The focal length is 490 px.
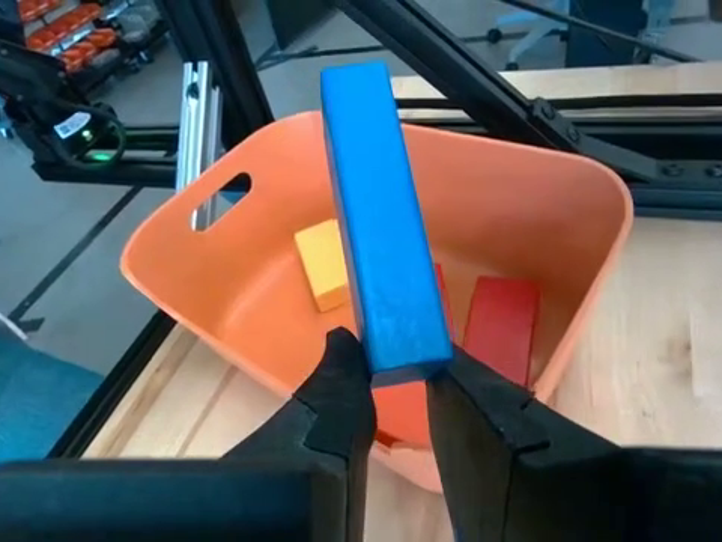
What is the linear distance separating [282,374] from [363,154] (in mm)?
189

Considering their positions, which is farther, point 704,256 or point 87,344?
point 87,344

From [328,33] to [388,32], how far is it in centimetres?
279.6

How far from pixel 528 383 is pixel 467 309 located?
54 mm

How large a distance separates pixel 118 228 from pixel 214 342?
72.10 inches

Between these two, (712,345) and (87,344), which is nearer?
(712,345)

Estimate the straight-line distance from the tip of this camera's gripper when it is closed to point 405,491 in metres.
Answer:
0.119

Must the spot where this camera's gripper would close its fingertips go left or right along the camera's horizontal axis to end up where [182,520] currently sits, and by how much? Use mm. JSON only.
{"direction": "left", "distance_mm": 21}

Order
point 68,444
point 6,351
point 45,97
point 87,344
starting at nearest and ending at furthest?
point 68,444 → point 45,97 → point 6,351 → point 87,344

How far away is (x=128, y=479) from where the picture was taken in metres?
0.034

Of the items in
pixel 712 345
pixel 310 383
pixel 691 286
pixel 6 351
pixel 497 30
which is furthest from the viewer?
pixel 497 30

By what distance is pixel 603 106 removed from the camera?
32.8 cm

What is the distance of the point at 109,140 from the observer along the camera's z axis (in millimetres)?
472

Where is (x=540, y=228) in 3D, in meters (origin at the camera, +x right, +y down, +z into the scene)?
(0.088, -0.021, 0.241)

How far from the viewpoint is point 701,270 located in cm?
24.0

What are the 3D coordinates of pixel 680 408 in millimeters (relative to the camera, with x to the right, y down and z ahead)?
(130, 56, 199)

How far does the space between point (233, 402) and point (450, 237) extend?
0.152 m

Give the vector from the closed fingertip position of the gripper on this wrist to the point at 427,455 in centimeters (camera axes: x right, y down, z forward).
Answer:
(1.1, 3.4, 3.2)

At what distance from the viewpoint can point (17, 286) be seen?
1695mm

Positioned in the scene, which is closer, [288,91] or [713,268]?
[713,268]

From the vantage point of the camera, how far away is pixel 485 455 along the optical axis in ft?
0.223

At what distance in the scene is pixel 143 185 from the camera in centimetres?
44.4

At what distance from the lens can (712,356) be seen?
0.210 meters

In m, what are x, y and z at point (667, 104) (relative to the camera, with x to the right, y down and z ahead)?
(0.194, -0.106, 0.311)

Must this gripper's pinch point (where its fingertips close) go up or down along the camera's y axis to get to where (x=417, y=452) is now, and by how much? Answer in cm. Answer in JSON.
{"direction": "down", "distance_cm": 3.3}

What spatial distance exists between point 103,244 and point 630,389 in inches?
75.17

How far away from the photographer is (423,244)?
8.9 cm
